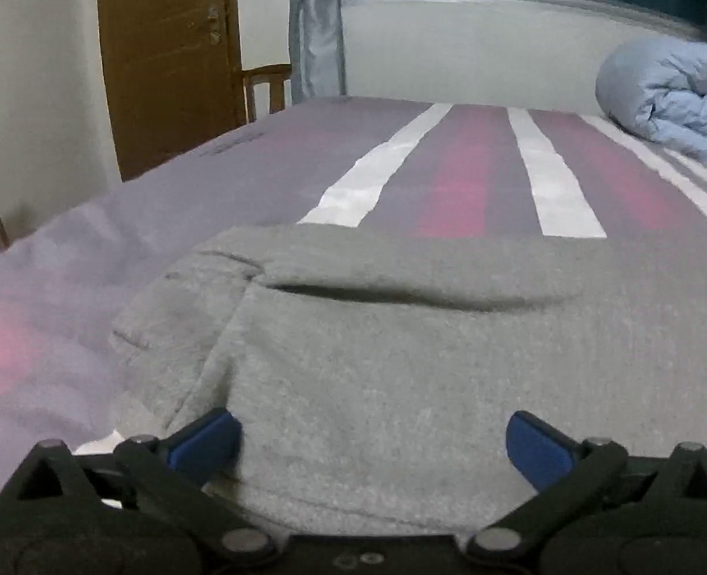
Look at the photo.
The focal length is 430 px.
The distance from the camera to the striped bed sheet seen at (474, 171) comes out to 450 mm.
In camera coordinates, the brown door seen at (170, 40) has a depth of 1579 mm.
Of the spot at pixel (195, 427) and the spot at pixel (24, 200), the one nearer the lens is the spot at pixel (195, 427).
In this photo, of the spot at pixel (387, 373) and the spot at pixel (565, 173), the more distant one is the spot at pixel (565, 173).
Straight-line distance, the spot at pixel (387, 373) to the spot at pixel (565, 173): 403 mm.
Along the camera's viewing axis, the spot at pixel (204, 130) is 1769 mm out.
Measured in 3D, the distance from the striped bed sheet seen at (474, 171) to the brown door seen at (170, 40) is 1785 mm.
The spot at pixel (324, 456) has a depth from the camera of 128 mm.
